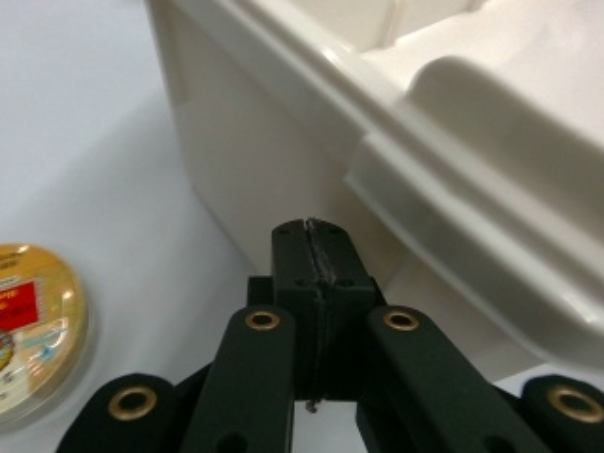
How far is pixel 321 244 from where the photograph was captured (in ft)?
0.306

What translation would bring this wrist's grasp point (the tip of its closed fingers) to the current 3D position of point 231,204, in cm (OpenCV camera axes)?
(-3.2, -1.7, 6.7)

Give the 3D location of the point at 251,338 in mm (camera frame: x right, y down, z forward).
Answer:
(-8, 18, 66)

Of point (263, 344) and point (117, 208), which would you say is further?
point (117, 208)

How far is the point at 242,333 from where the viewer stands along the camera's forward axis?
0.067 meters

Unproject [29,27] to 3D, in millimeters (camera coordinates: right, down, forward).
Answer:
(-195, -142, 276)

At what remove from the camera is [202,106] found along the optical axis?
157 mm

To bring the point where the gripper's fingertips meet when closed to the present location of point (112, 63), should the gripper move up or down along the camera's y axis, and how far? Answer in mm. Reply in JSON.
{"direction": "up", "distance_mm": 117}

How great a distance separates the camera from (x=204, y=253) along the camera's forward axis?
0.641 feet

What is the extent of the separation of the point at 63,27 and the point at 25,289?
221 millimetres

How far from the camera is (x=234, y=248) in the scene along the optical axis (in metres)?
0.199

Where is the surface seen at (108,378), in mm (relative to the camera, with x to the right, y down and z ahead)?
(-79, 62, 160)

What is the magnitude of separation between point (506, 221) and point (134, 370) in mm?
150

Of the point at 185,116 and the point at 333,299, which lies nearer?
the point at 333,299

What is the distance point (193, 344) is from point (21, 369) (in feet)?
0.208

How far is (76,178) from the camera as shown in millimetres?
210

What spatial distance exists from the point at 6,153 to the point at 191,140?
119mm

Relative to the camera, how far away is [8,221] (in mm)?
191

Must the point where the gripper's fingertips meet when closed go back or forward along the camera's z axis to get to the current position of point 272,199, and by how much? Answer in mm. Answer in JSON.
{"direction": "forward", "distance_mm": 27}

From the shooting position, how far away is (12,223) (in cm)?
19.1

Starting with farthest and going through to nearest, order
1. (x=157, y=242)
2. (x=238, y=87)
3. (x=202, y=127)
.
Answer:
(x=157, y=242) > (x=202, y=127) > (x=238, y=87)

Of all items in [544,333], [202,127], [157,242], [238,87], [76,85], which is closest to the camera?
[544,333]

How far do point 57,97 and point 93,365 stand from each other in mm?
171

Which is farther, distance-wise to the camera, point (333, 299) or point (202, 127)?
point (202, 127)

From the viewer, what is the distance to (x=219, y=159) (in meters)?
0.167

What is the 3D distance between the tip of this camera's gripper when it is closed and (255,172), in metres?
0.042

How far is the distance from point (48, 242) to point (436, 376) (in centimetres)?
19.2
